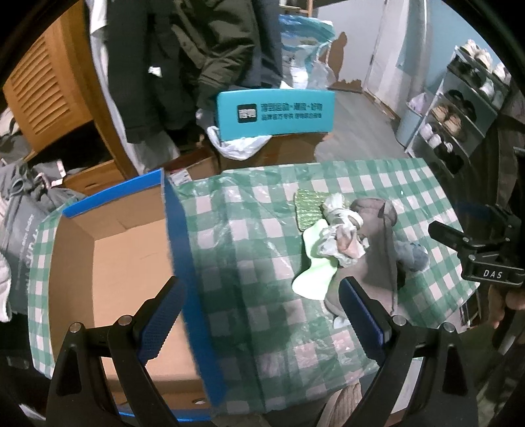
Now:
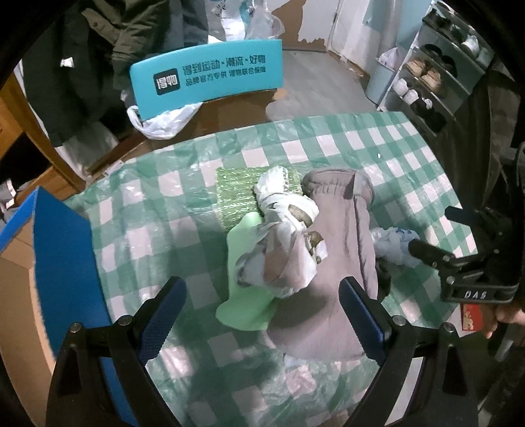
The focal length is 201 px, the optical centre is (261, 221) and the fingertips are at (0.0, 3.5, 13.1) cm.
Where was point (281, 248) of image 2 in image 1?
[346, 236]
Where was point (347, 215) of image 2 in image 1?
[379, 228]
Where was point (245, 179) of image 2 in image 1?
[315, 199]
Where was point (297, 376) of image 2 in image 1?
[341, 338]
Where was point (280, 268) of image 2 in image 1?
[345, 246]
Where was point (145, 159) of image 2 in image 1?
[240, 172]
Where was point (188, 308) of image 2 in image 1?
[273, 279]
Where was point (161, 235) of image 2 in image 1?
[256, 227]
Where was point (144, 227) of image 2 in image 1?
[243, 220]
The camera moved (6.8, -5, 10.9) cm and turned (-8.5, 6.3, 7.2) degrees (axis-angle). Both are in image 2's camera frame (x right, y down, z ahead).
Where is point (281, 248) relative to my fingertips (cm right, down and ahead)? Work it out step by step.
Match in image 1: (346, 236)
Lens distortion: small
Corrected for the turn = (346, 236) rotated by (8.5, -6.3, -7.2) degrees = (321, 197)
Shift in y = 197 - 248 = -51 px
Pixels from centre = 197 - 221 = -24 px
Depth = (focal length * move down - pixels from centre * move ahead) / shift = (201 * (-5) - (-24) * 10.9) / (-51) = (-1005 - (-261.6)) / (-51) = -743.4 / (-51) = 14.6 cm
Right of the camera = (x - centre x) * depth / focal length = (281 - 261) * 14.6 / 201 = 1.5 cm
Down from the camera = (y - centre y) * depth / focal length = (248 - 221) * 14.6 / 201 = 2.0 cm
Offset = (right, down, depth) - fingertips = (1.5, 2.0, 14.6) - (0.0, 3.5, 13.1) = (1.5, -1.5, 1.5) cm
Is that point where the fingertips would close? no
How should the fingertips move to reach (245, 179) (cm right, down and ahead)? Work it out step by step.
Match in image 1: (315, 199)
Lens distortion: too large to triangulate
Depth by eye: about 24.0 cm
Right of the camera = (x - centre x) * depth / focal length = (245 - 261) * 24.0 / 201 = -1.9 cm
Down from the camera = (y - centre y) * depth / focal length = (179 - 221) * 24.0 / 201 = -5.0 cm
Offset = (right, down, depth) - fingertips = (-1.9, -5.0, 24.0) - (0.0, 3.5, 13.1) = (-1.9, -8.5, 10.9) cm
Is that point where the fingertips would close? no
